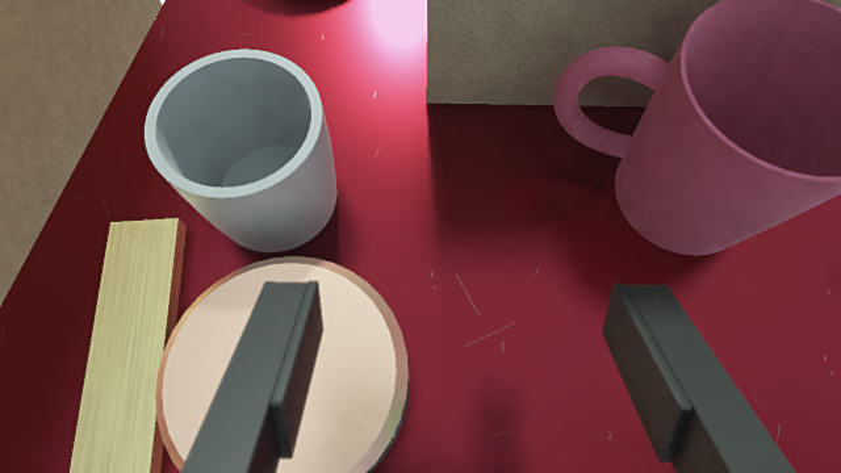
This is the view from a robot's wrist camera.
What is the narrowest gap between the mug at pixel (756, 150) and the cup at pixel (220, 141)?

roughly 9.0 centimeters

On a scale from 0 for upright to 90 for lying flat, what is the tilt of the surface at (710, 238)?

roughly 5°

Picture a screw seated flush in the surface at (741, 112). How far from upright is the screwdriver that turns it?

roughly 85°

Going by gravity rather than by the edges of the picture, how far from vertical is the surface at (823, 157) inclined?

roughly 5°

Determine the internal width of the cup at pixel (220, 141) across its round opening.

roughly 5.4 centimeters

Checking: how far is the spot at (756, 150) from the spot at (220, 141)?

roughly 23.3 centimeters

